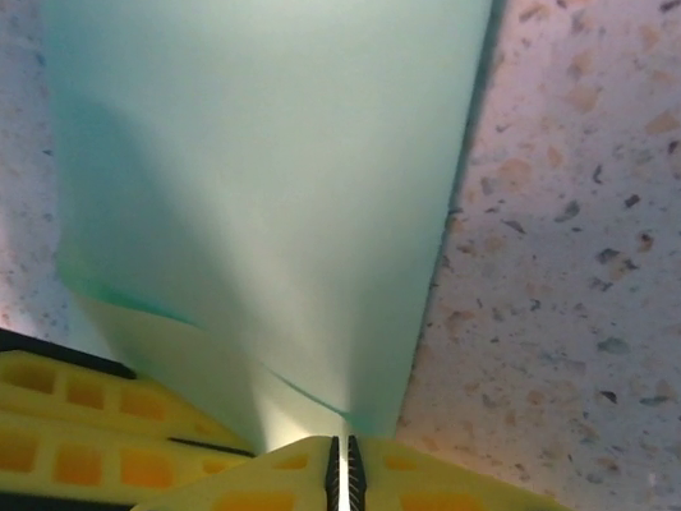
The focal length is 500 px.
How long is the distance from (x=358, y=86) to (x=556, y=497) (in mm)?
75

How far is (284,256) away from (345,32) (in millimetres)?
40

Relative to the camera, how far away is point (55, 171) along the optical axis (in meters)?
0.120

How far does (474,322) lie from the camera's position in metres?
0.080

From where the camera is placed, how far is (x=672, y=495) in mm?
73

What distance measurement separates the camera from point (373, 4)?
7.4cm

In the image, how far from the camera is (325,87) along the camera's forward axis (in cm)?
8.1

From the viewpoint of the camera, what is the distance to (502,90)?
6.9 centimetres

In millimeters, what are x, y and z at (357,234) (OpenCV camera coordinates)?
(3, -4, 86)

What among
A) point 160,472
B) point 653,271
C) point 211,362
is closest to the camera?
point 653,271

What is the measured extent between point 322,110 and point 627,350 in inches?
2.32

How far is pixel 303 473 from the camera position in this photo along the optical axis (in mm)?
72

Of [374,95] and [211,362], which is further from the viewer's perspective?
[211,362]

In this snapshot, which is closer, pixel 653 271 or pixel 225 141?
pixel 653 271

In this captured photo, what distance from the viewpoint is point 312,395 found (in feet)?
0.332

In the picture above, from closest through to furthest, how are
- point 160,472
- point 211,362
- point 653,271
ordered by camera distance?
point 653,271, point 160,472, point 211,362

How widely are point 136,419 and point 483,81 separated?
9.1 cm

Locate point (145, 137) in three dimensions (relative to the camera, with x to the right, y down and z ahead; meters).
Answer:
(-0.040, -0.024, 0.103)

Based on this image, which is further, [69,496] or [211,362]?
[211,362]

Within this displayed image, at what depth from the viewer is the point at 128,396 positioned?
109 mm

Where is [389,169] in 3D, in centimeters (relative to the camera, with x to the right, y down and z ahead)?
(0.8, -1.4, 8.0)

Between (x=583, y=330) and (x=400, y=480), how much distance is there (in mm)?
34

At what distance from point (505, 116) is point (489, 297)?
0.088 ft
